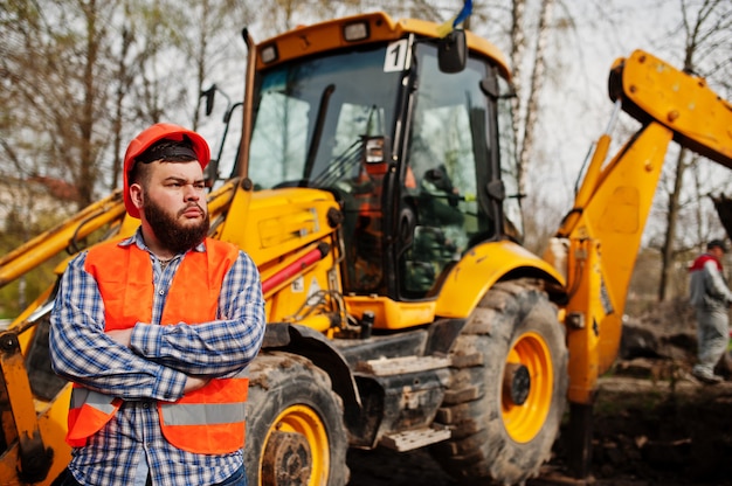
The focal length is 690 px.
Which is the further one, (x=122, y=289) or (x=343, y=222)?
(x=343, y=222)

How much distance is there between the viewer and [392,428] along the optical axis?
3.81 m

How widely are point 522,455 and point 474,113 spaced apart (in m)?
2.32

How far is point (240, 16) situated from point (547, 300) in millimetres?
10684

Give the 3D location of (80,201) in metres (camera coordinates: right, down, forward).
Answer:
(-3.82, -0.56, 9.25)

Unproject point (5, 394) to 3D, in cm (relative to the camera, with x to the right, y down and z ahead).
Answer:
(-134, 56, 257)

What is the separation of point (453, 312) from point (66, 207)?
272 inches

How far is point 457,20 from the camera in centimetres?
384

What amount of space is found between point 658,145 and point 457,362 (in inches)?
107

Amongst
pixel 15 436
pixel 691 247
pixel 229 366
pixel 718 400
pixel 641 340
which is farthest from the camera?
pixel 691 247

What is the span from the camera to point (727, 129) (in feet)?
18.2

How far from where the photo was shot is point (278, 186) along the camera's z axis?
14.6 feet

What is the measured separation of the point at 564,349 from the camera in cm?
505

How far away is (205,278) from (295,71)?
283 centimetres

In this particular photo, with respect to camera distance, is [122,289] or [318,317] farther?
[318,317]

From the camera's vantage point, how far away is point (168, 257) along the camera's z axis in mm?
2078

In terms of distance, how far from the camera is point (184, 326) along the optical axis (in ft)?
6.25

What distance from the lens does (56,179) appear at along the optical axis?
28.2 feet

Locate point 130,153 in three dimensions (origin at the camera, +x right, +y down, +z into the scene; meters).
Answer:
(-0.70, -0.26, 2.05)

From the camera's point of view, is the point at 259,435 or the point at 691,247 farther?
the point at 691,247

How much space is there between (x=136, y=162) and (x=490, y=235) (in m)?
3.23

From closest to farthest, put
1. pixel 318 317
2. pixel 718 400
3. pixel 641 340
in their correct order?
pixel 318 317, pixel 718 400, pixel 641 340

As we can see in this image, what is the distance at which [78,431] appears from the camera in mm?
1862
